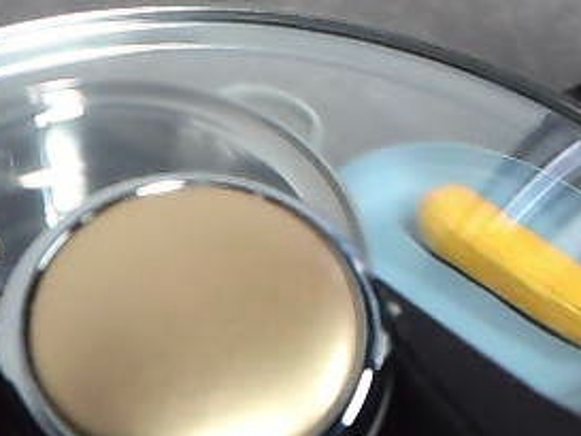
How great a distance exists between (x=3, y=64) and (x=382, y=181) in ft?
1.469

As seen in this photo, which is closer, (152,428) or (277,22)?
(152,428)

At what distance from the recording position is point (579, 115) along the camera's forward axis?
0.199 metres

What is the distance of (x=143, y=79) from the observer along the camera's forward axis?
195 millimetres

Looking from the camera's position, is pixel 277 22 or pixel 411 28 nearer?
pixel 277 22

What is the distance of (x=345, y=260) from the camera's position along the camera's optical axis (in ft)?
0.342

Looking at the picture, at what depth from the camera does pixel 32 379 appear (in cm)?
9.3

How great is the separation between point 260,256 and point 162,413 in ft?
0.067

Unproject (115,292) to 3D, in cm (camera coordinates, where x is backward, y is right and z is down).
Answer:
(-10.0, -1.8, 0.8)

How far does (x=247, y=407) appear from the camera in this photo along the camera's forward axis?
0.300 ft

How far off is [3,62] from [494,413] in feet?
0.429

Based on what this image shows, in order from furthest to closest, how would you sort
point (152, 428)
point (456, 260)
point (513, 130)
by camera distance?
point (456, 260) → point (513, 130) → point (152, 428)

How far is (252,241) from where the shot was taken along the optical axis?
0.104 meters

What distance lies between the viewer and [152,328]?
97mm

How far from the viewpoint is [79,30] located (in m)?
0.195

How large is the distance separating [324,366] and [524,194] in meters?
0.110

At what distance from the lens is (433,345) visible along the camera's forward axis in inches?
4.44

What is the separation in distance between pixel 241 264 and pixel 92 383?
2.0cm

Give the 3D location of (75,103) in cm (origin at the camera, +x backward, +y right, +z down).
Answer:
(-19.0, -4.3, -2.3)

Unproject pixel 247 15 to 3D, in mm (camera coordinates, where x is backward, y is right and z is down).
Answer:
(-205, -9, -43)

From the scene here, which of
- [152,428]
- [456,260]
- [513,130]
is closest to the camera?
[152,428]

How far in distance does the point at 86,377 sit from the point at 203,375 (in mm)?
11

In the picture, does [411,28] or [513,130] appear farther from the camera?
[411,28]
